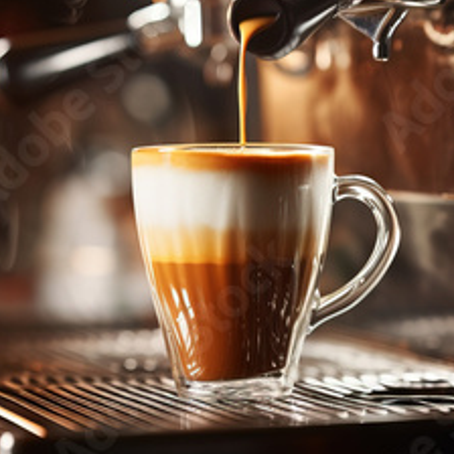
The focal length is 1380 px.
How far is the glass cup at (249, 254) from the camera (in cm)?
64.4
